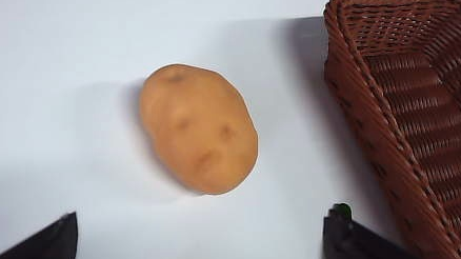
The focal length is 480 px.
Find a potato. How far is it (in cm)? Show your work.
Location: (199, 130)
Endpoints: (170, 64), (228, 192)
Apparent size = √((228 - 170)² + (192 - 64)²) = 141 px
True size ≈ 9.2 cm
Depth = focal length × true size / apparent size = 480 × 9.2 / 141 = 31.3 cm
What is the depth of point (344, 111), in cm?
39.8
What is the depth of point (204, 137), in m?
0.289
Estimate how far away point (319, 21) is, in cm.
47.3
